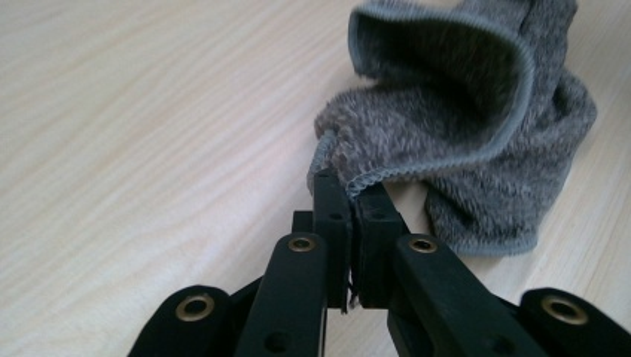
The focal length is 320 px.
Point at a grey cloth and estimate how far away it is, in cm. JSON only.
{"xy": [469, 121], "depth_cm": 16.2}
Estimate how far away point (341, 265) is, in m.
0.08
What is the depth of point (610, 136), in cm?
20.6
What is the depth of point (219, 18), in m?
0.27
